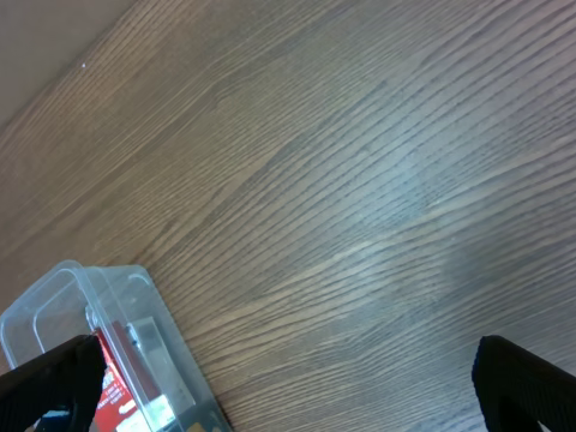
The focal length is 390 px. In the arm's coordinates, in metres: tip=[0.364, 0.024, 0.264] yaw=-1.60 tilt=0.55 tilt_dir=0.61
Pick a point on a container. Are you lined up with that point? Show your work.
Container: at (101, 300)
Spot straight below the gripper: (389, 256)
Offset right in the picture ≈ -0.253 m
Offset up in the picture ≈ -0.045 m
Picture right, in the arm's axes = (cos(yaw), sin(yaw)) = (cos(-1.60), sin(-1.60)) = (-0.029, -1.000)
Picture up, in the arm's axes = (-sin(yaw), cos(yaw)) = (1.000, -0.029)
Move = offset right · picture right + offset up · picture up = -0.253 · (-0.029, -1.000) + (-0.045) · (1.000, -0.029) = (-0.038, 0.254) m
Goal = tip + move = (0.364, 0.024) + (-0.038, 0.254) = (0.326, 0.278) m
Distance to move = √((-0.038)² + 0.254²) = 0.257 m
Lined up (within 0.02 m)? 0.257 ≥ 0.02, so no
